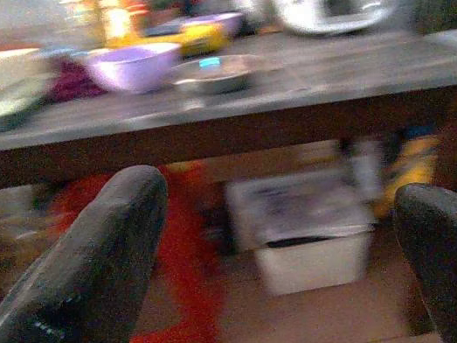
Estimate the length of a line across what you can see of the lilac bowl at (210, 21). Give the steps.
True size ≈ 14.0 cm
Endpoints: (191, 18), (240, 26)
Size in pixels = √((240 − 191)² + (26 − 18)²) = 50 px
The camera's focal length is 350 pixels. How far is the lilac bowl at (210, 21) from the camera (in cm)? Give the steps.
Depth = focal length × true size / size in pixels = 350 × 14.0 / 50 = 98.0 cm
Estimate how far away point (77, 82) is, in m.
0.657
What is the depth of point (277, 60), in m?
0.760
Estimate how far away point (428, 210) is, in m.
0.084
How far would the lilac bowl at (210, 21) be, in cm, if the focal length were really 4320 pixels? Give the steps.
Depth = focal length × true size / size in pixels = 4320 × 14.0 / 50 = 1209.6 cm
